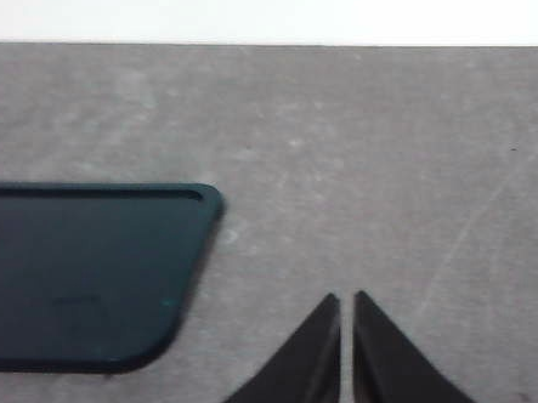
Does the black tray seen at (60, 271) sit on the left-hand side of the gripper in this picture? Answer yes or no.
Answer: Yes
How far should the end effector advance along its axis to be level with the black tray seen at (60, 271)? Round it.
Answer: Roughly 0.18 metres
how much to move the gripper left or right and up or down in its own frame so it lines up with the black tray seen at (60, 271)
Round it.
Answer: 0.17 metres left; 0.09 metres down
